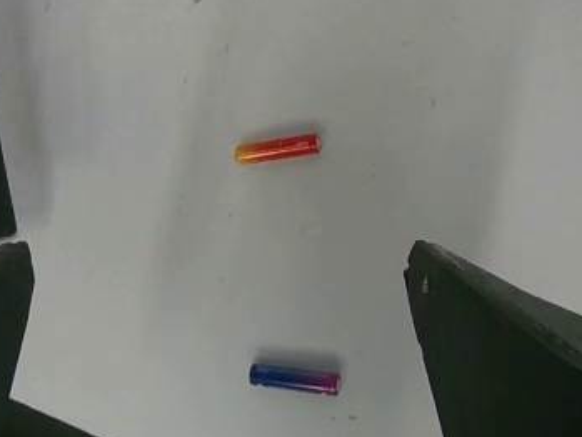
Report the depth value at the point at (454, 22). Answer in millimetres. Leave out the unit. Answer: 317
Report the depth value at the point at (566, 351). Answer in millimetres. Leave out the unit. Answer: 89
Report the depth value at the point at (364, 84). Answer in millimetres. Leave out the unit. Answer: 327
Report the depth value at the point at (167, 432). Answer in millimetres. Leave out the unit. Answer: 340
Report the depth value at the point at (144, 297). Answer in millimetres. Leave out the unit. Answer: 351
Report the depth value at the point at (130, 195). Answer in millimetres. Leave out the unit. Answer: 359
